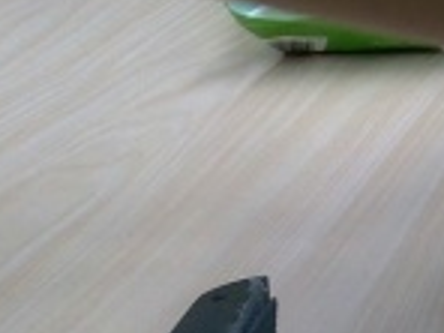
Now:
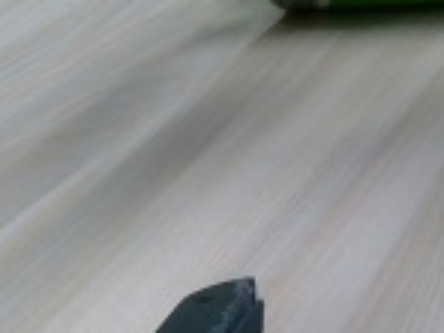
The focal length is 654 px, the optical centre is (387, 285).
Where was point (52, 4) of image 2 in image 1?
[66, 45]
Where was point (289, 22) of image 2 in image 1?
[287, 64]
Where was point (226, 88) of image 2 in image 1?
[229, 124]
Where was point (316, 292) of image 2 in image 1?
[311, 311]
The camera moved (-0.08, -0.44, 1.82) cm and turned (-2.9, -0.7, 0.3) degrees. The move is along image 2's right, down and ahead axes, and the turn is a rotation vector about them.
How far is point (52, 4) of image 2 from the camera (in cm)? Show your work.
Match in image 1: (66, 45)
Lens distortion: small
Corrected for the turn = (66, 45) rotated by (2.9, 0.7, -0.3) degrees = (68, 10)
Parallax in x = 68 - 52 = 16 px
Pixels from centre = 68 - 387 = -319 px
Depth = (focal length * move right - pixels from centre * move ahead) / parallax = (654 * (-0.08) - (-319) * 1.82) / 16 = (-52.32 - (-580.58)) / 16 = 528.26 / 16 = 33.0 cm
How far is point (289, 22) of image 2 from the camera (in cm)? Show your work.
Match in image 1: (287, 64)
Lens distortion: small
Corrected for the turn = (287, 64) rotated by (2.9, 0.7, -0.3) degrees = (292, 27)
Parallax in y = 27 - 22 = 5 px, too small to triangulate
Depth: about 33.3 cm
